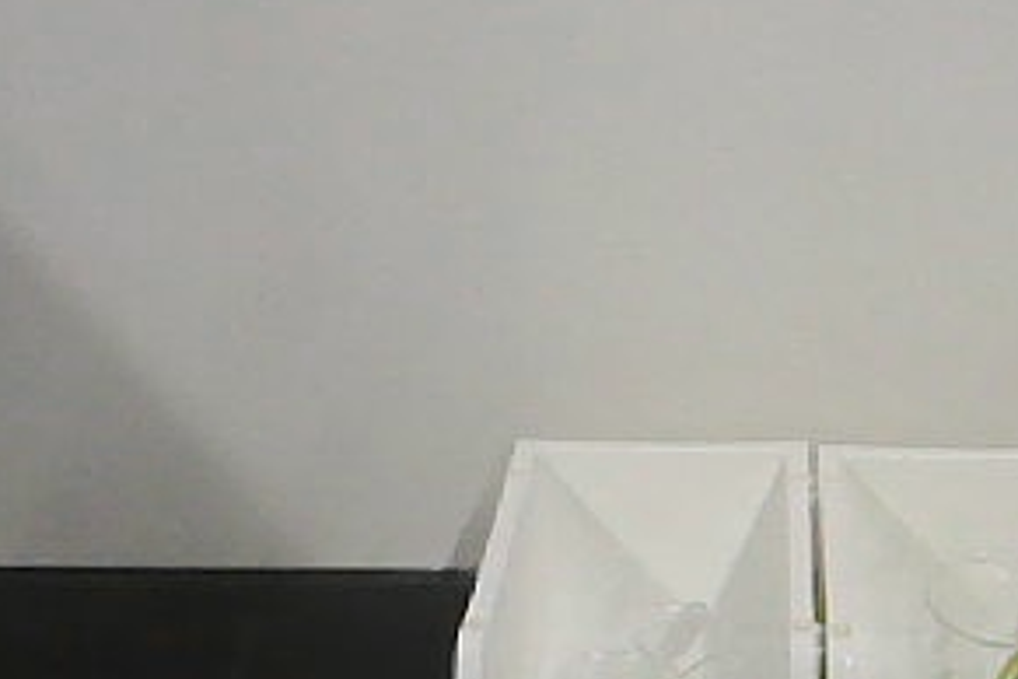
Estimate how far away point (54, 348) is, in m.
0.95
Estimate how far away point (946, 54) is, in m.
0.88
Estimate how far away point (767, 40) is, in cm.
87.6
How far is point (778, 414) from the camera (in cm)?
96.2
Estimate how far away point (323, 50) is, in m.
0.88
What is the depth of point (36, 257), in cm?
93.4
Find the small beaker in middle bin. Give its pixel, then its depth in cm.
(977, 610), 90.5 cm
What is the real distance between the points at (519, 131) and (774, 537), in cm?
25.1
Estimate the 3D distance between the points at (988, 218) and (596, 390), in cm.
23.5
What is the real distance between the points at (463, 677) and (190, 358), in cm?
31.8
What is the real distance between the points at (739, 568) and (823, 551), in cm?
11.1
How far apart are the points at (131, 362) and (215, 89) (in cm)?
16.8
